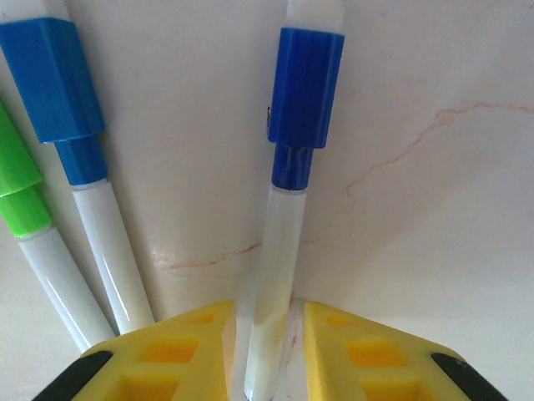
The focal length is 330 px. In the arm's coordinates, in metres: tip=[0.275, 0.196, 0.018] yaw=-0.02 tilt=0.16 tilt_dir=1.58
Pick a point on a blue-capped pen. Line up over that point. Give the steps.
Blue-capped pen: at (275, 242)
Going straight down, the gripper lands at: (270, 317)
Gap right in the picture ≈ 0.002 m
Gap up in the picture ≈ 0.023 m
Picture right, in the arm's axes = (cos(yaw), sin(yaw)) = (cos(-0.02), sin(-0.02)) = (1.000, -0.020)
Picture up, in the arm's axes = (-sin(yaw), cos(yaw)) = (0.020, 1.000)
Move = gap right × picture right + gap up × picture up = 0.002 × (1.000, -0.020) + 0.023 × (0.020, 1.000) = (0.002, 0.023) m
Target = tip + move = (0.275, 0.196) + (0.002, 0.023) = (0.277, 0.219) m
Distance to move = √(0.002² + 0.023²) = 0.023 m
Lined up to begin with (within 0.02 m)? 0.023 ≥ 0.02, so no
